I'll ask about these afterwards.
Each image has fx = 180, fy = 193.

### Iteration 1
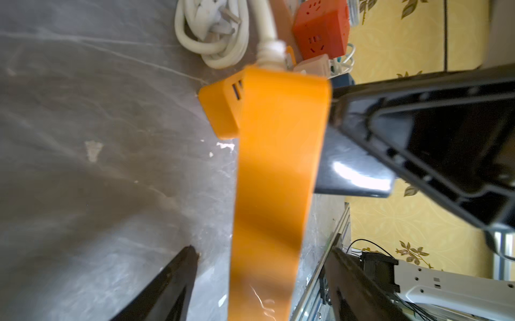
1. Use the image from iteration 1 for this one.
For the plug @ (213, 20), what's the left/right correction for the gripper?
Maybe 1.2 inches to the left.

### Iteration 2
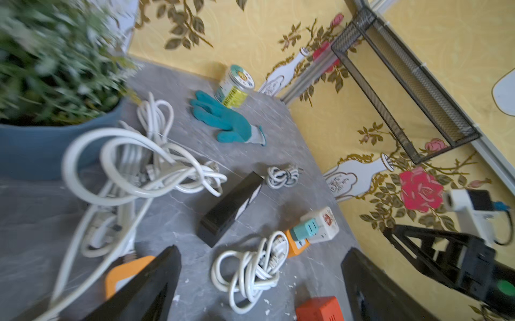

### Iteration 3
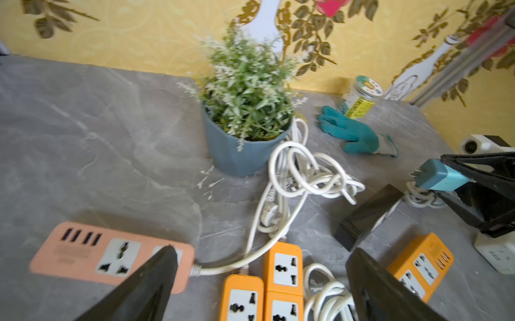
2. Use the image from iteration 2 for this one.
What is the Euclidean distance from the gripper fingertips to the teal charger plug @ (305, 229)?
Looks like 11.6 inches.
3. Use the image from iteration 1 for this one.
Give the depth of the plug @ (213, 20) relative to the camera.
Roughly 4.8 inches from the viewpoint.
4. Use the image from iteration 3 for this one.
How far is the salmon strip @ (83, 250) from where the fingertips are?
roughly 9.0 inches
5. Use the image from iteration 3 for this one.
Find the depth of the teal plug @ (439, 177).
9.3 inches or so.
